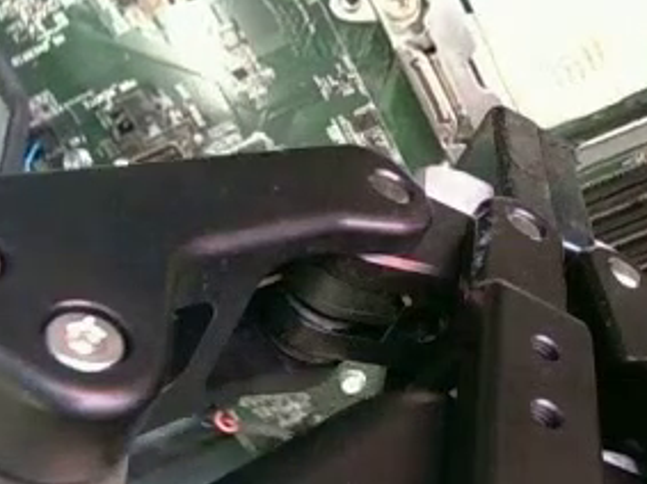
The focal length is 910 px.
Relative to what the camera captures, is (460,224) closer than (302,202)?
No

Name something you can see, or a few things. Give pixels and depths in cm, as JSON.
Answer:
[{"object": "cpu", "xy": [570, 21], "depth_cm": 21.6}]

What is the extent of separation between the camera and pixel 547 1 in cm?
21.5

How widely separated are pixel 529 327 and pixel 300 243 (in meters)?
0.03

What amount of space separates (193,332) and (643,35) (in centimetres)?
16.3

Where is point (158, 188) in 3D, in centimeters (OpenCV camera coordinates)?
(-1.6, -0.5, 9.4)

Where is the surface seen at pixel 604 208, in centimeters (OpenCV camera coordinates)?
(7.8, -0.9, 24.4)

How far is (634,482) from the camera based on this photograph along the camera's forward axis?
0.09 m

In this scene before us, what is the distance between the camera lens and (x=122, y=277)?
8.1cm

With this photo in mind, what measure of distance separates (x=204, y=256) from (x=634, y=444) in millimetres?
49

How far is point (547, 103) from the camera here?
227mm

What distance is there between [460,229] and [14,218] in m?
0.06

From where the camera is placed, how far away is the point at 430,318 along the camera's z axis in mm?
114

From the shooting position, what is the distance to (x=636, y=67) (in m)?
0.22

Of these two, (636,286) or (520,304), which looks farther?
(636,286)

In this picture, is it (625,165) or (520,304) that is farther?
(625,165)

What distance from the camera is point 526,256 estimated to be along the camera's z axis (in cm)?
11.5

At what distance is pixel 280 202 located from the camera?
0.329 feet
